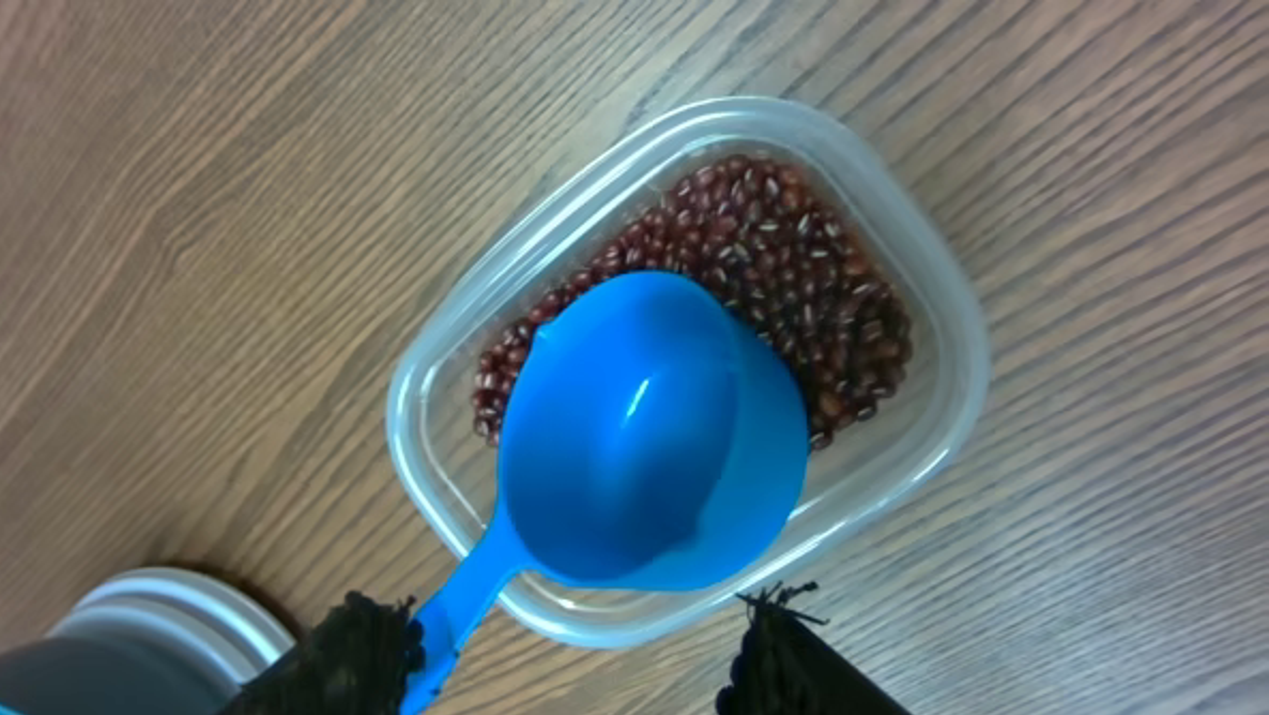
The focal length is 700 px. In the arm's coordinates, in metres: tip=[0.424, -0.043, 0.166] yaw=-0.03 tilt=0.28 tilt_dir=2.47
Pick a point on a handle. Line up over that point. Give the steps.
Handle: at (459, 606)
Where the gripper would land: (675, 384)
Offset right in the picture ≈ -0.057 m
Offset up in the picture ≈ -0.061 m
Picture right, in the arm's axes = (cos(yaw), sin(yaw)) = (cos(-0.03), sin(-0.03)) = (1.000, -0.030)
Picture up, in the arm's axes = (-sin(yaw), cos(yaw)) = (0.030, 1.000)
Move = offset right · picture right + offset up · picture up = -0.057 · (1.000, -0.030) + (-0.061) · (0.030, 1.000) = (-0.059, -0.059) m
Target = tip + move = (0.424, -0.043) + (-0.059, -0.059) = (0.365, -0.102) m
Length of the move = √((-0.059)² + (-0.059)²) = 0.083 m
Lined up before the move (within 0.02 m)? 0.083 ≥ 0.02, so no
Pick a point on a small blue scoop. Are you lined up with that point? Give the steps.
Small blue scoop: at (653, 439)
Where the gripper would land: (675, 384)
Offset right in the picture ≈ -0.005 m
Offset up in the picture ≈ -0.018 m
Picture right, in the arm's axes = (cos(yaw), sin(yaw)) = (cos(-0.03), sin(-0.03)) = (1.000, -0.030)
Picture up, in the arm's axes = (-sin(yaw), cos(yaw)) = (0.030, 1.000)
Move = offset right · picture right + offset up · picture up = -0.005 · (1.000, -0.030) + (-0.018) · (0.030, 1.000) = (-0.006, -0.018) m
Target = tip + move = (0.424, -0.043) + (-0.006, -0.018) = (0.418, -0.061) m
Length of the move = √((-0.006)² + (-0.018)²) = 0.019 m
Lined up (within 0.02 m)? 0.019 < 0.02, so yes
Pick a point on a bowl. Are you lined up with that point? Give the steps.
Bowl: at (891, 450)
Where the gripper would land: (675, 384)
Offset right in the picture ≈ 0.060 m
Offset up in the picture ≈ -0.006 m
Picture right, in the arm's axes = (cos(yaw), sin(yaw)) = (cos(-0.03), sin(-0.03)) = (1.000, -0.030)
Picture up, in the arm's axes = (-sin(yaw), cos(yaw)) = (0.030, 1.000)
Move = offset right · picture right + offset up · picture up = 0.060 · (1.000, -0.030) + (-0.006) · (0.030, 1.000) = (0.060, -0.008) m
Target = tip + move = (0.424, -0.043) + (0.060, -0.008) = (0.484, -0.051) m
Length of the move = √(0.060² + (-0.008)²) = 0.061 m
Lined up (within 0.02 m)? 0.061 ≥ 0.02, so no
